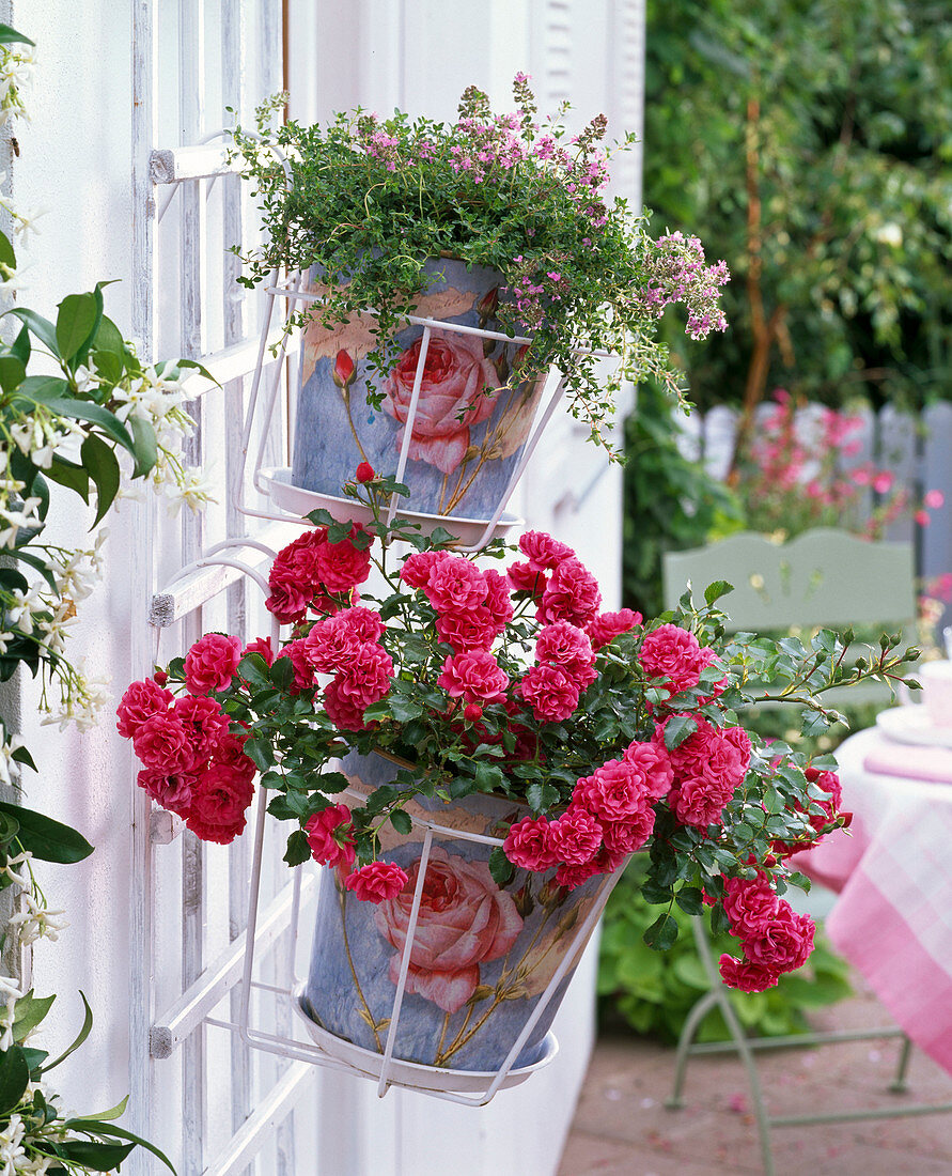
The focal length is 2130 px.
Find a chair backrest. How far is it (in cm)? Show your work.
Location: (799, 581)
Edge pixels: (662, 574), (913, 586)
Span in the image = √((913 - 662)² + (586 - 574)²) = 251 px
Actual span ≈ 38.0 cm
Distance from the camera = focal length × actual span / span in the image = 2130 × 38.0 / 251 = 322.5 cm
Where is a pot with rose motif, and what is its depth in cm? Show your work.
Location: (449, 943)
Edge pixels: (376, 1070), (517, 802)
Span in the image = √((517 - 376)² + (1070 - 802)²) = 303 px
Actual span ≈ 18.9 cm
Distance from the camera = focal length × actual span / span in the image = 2130 × 18.9 / 303 = 132.9 cm
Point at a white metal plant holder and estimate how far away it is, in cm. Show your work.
Location: (292, 990)
Edge pixels: (178, 576), (461, 1103)
Span in the image = √((461 - 178)² + (1103 - 576)²) = 598 px
Actual span ≈ 38.3 cm
Distance from the camera = focal length × actual span / span in the image = 2130 × 38.3 / 598 = 136.4 cm
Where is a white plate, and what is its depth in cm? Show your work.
Location: (416, 1069)
Edge pixels: (310, 1036), (525, 1081)
Span in the image = √((525 - 310)² + (1081 - 1036)²) = 220 px
Actual span ≈ 13.9 cm
Distance from the camera = focal length × actual span / span in the image = 2130 × 13.9 / 220 = 134.6 cm
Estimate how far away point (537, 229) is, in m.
1.312
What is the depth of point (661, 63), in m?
3.672
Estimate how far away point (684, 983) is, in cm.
316.0
